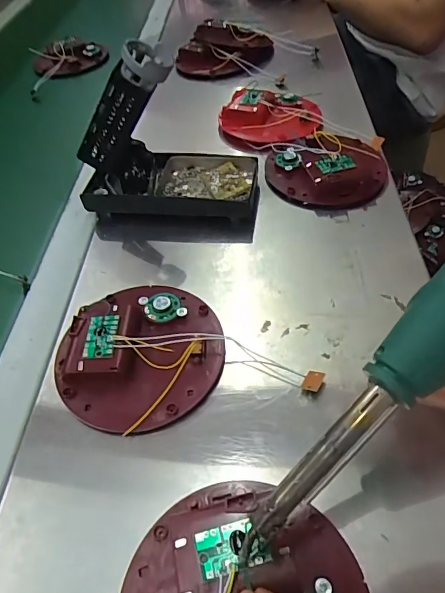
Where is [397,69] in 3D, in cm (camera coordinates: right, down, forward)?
(36.8, -47.7, 89.3)

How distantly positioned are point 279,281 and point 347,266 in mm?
61

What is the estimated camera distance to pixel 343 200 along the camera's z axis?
408 mm

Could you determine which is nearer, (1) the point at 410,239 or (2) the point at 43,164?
(1) the point at 410,239

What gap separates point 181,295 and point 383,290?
0.161m

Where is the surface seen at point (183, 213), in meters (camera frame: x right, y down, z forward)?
(-0.037, -0.079, 0.405)

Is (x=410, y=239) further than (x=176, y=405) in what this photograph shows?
Yes

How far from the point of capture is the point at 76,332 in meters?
0.306

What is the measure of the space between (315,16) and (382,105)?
229 mm

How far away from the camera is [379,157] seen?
1.464 feet

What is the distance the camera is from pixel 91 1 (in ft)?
3.638

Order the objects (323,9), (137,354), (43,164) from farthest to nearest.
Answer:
(43,164) > (323,9) > (137,354)

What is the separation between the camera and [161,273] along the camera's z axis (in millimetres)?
519

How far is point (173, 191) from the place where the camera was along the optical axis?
1.379 feet

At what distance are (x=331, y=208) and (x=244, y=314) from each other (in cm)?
15.2

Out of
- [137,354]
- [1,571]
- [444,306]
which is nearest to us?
[444,306]

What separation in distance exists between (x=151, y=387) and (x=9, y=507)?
0.107 meters

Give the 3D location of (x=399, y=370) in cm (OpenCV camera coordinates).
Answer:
(7.7, 3.2, 18.5)

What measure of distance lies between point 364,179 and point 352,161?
2.3cm

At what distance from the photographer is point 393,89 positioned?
36.70 inches

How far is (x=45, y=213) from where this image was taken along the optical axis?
1.079 metres

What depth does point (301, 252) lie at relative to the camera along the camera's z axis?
0.374 m

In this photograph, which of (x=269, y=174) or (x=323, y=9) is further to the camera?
(x=323, y=9)
